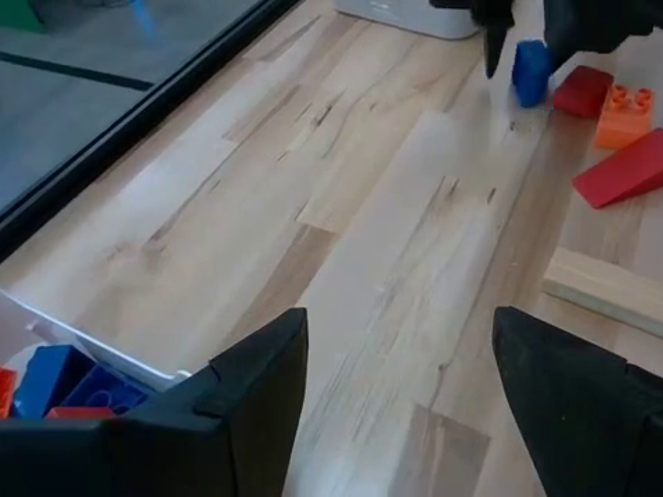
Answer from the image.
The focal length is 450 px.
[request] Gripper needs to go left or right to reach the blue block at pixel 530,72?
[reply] right
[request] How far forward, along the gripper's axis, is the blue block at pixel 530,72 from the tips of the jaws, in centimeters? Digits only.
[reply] 28
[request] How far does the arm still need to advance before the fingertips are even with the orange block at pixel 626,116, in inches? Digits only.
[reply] 9
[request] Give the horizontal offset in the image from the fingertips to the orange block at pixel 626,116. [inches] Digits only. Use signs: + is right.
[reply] 7
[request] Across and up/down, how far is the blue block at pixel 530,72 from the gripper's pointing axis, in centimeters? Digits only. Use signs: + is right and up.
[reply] 12, 7
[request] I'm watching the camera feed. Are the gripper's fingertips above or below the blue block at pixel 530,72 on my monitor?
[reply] below
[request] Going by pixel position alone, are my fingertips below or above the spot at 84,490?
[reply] above
